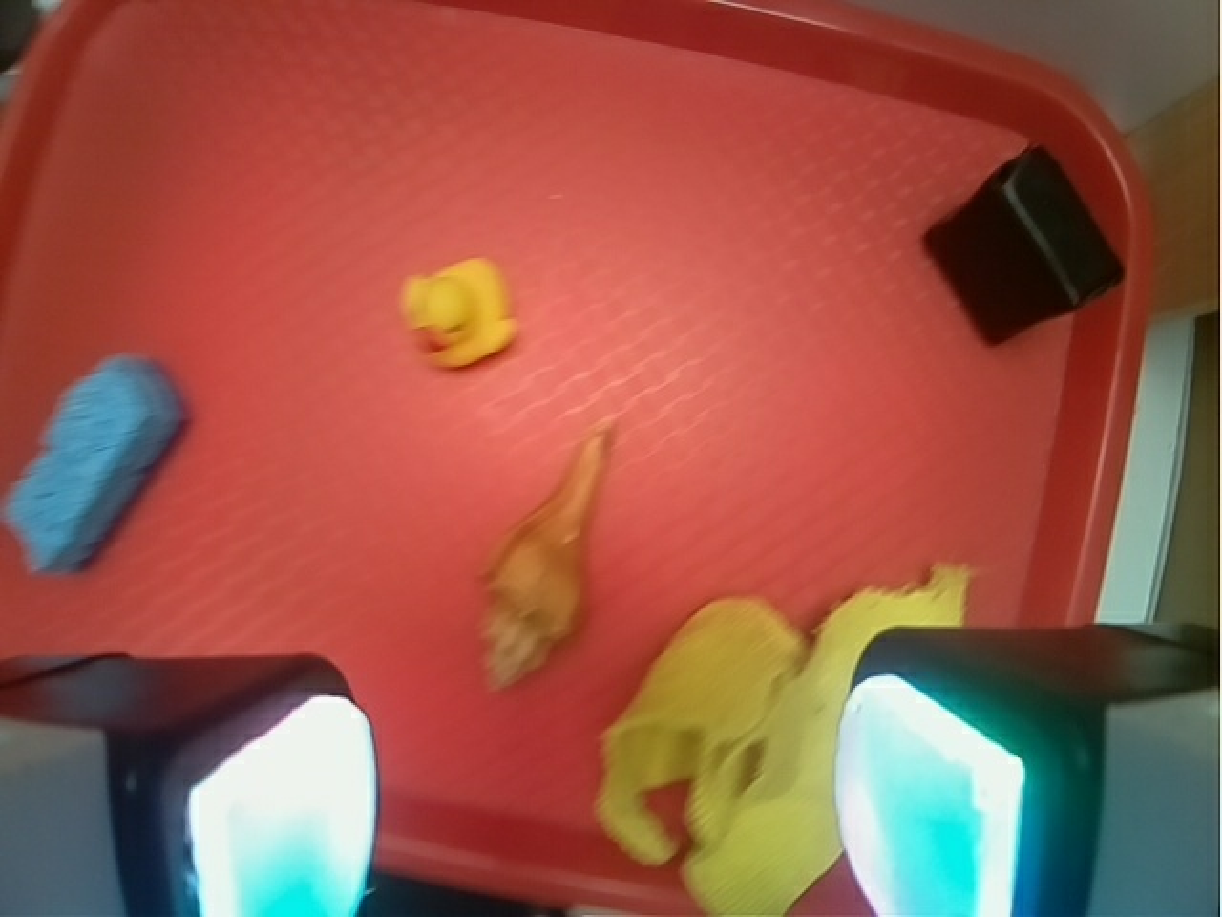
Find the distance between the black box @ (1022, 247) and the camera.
0.174 m
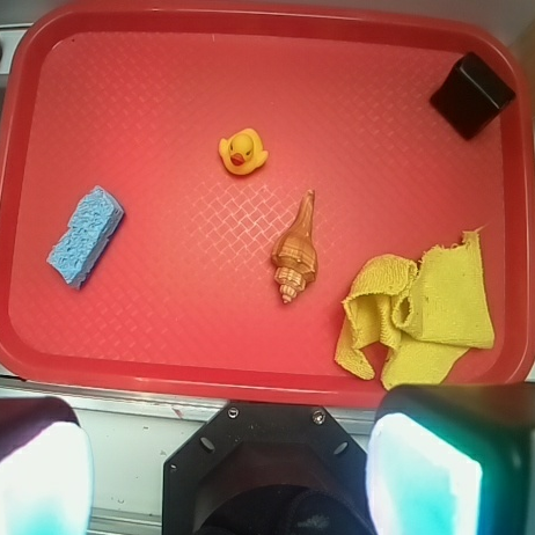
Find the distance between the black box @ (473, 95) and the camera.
0.258 m
